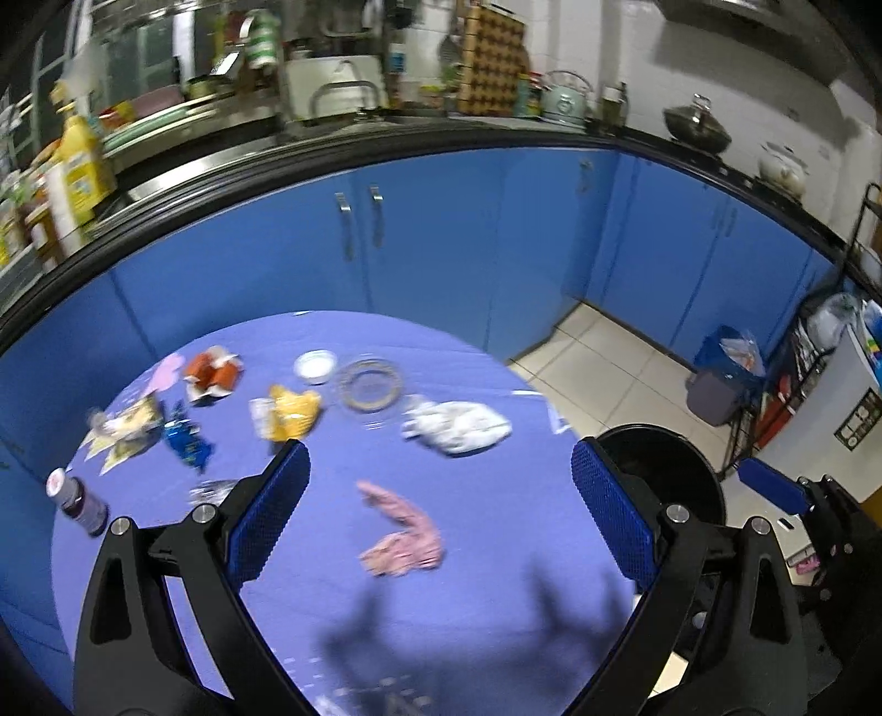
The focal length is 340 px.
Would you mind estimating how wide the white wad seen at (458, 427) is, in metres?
Roughly 0.046 m.
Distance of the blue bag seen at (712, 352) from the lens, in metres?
That's 0.890 m.
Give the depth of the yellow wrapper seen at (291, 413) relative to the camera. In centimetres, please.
27.2 cm from the camera.
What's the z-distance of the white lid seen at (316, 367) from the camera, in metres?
Roughly 0.323 m.
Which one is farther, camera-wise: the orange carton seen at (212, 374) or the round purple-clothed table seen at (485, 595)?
The orange carton is the more distant one.
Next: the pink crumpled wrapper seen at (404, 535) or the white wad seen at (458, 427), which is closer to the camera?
The pink crumpled wrapper, by the look of it.
